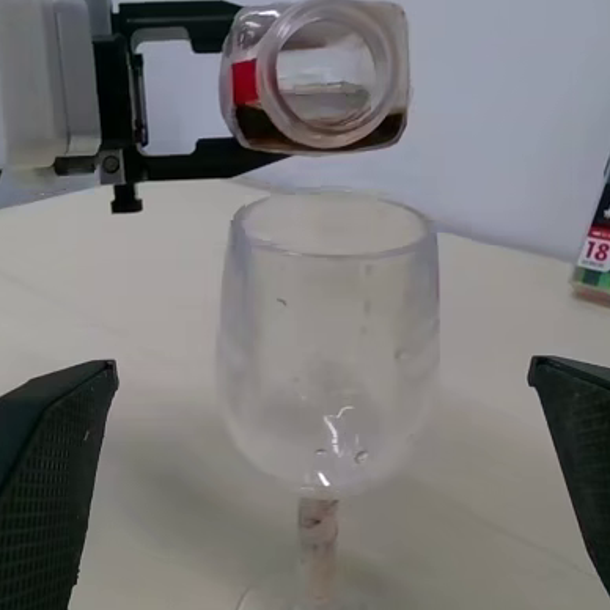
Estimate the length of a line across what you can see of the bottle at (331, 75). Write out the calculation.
Actual span ≈ 5.4 cm
Endpoints: (222, 75), (407, 75)
Span in the image = 407 - 222 = 185 px
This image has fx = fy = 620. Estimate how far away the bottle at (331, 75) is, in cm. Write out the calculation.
Distance = focal length * actual span / span in the image = 620 * 5.4 / 185 = 18.1 cm
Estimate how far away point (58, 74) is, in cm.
16.5
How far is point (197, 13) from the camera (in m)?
0.21
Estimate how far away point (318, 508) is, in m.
0.22
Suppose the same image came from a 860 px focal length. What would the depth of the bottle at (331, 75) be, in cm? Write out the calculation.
Distance = focal length * actual span / span in the image = 860 * 5.4 / 185 = 25.1 cm
